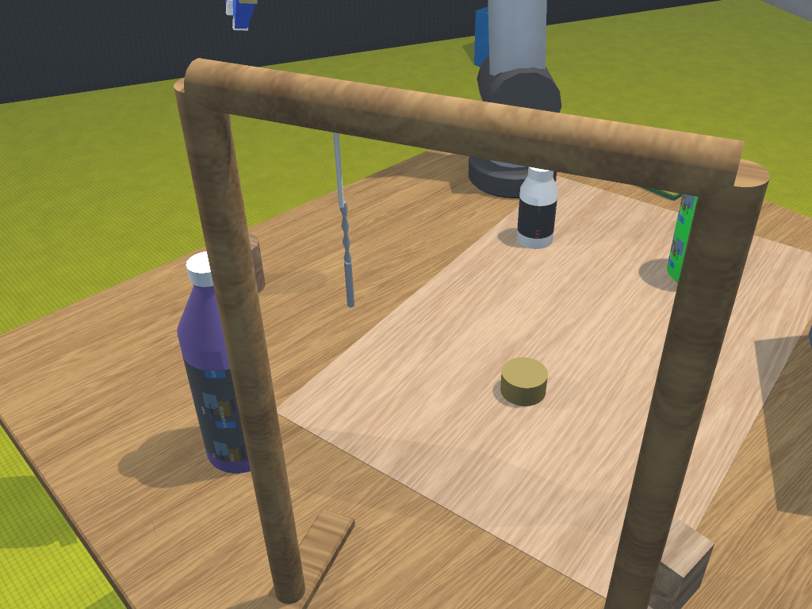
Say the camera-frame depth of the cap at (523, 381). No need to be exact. Approx. 0.78 meters
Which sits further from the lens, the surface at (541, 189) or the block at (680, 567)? The surface at (541, 189)
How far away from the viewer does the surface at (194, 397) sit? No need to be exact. Approx. 0.69 meters
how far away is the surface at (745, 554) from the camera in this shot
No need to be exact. Approx. 0.65 meters
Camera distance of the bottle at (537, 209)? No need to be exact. Approx. 0.97 meters
